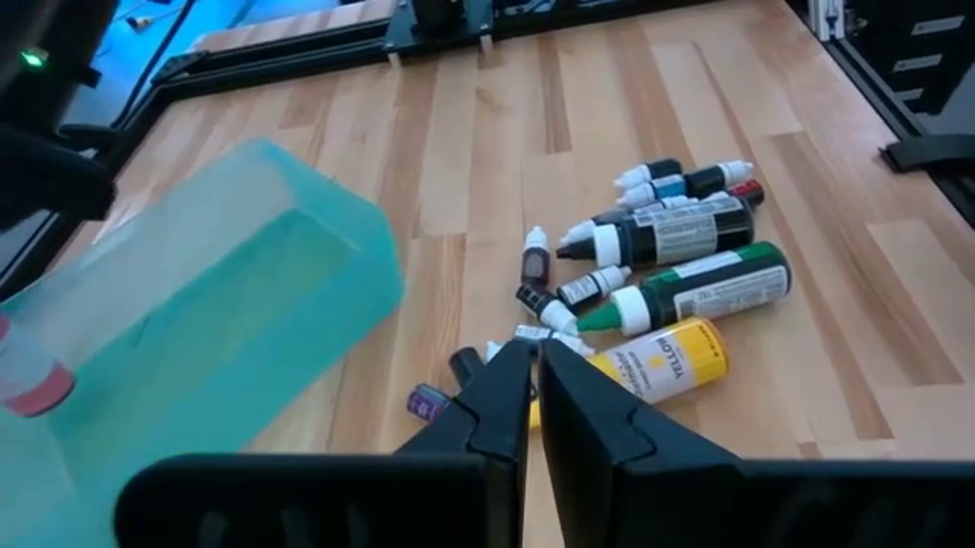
how far is the green bottle at 728,282 away from the gripper tips
approx. 20.2 centimetres
does the gripper need to shift right to line up with the yellow bottle at 672,360
yes
what's the forward distance to the yellow bottle at 672,360 from the fingertips along the gripper's pointing direction
approx. 12.4 centimetres
